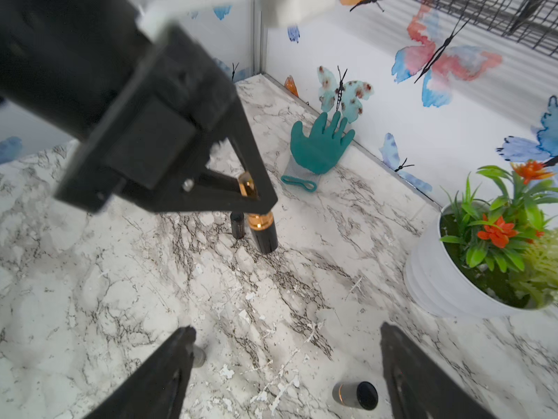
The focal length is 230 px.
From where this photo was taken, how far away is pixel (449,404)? 60 millimetres
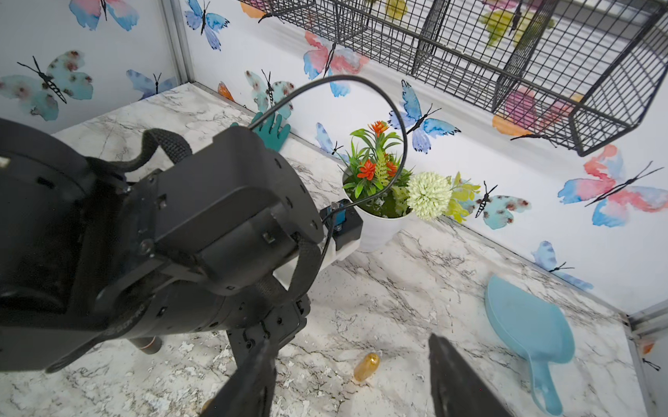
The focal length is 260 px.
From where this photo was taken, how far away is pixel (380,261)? 463 millimetres
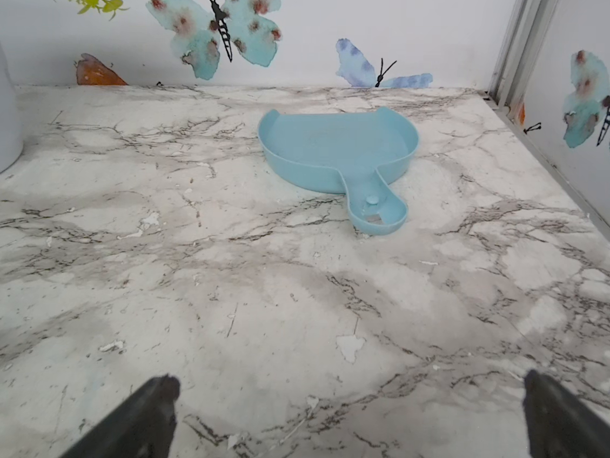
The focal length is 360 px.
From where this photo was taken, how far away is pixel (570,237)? 261 millimetres
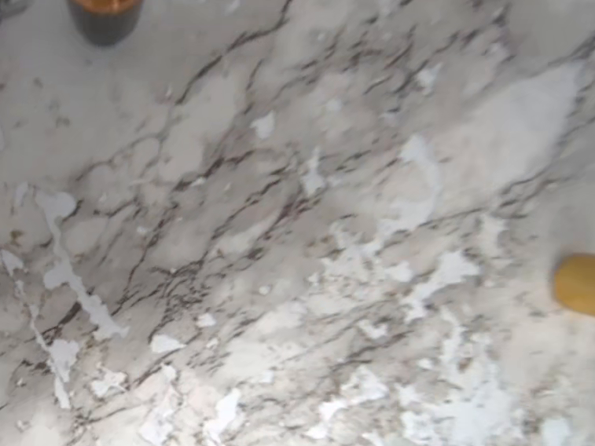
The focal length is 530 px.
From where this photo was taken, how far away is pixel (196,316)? 150 millimetres
